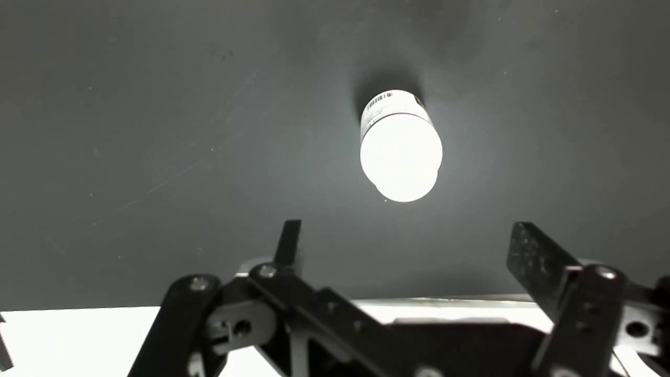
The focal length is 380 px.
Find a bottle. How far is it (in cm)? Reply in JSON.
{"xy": [401, 149], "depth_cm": 24.5}
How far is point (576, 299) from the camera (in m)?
0.095
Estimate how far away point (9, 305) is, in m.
0.467
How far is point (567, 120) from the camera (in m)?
0.317
